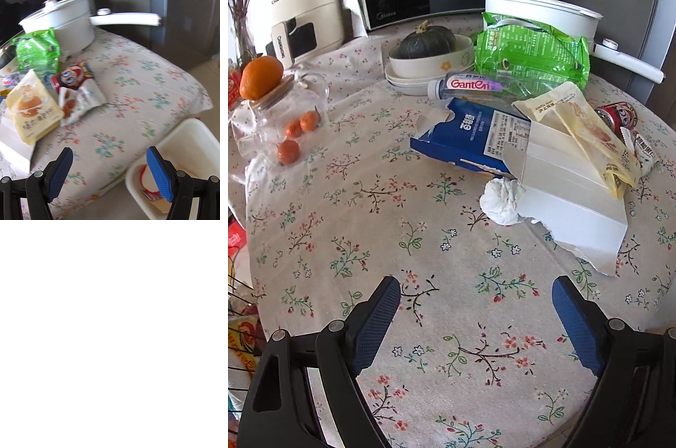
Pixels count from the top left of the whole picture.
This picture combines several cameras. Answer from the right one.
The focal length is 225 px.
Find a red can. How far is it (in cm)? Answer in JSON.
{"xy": [616, 116], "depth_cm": 25.3}
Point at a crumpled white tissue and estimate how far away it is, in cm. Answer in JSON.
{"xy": [502, 201], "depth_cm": 20.0}
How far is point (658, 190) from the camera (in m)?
0.24
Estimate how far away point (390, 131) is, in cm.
29.4
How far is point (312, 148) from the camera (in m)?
0.28
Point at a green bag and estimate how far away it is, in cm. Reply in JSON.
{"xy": [528, 56], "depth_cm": 27.6}
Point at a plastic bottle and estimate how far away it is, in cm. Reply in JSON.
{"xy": [470, 84], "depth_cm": 26.6}
